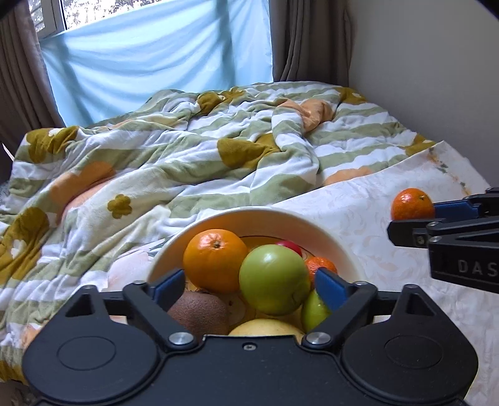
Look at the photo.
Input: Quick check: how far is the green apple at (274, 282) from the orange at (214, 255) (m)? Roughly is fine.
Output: 0.05
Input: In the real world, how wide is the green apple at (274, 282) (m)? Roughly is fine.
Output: 0.05
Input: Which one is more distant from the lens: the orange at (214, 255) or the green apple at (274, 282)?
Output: orange
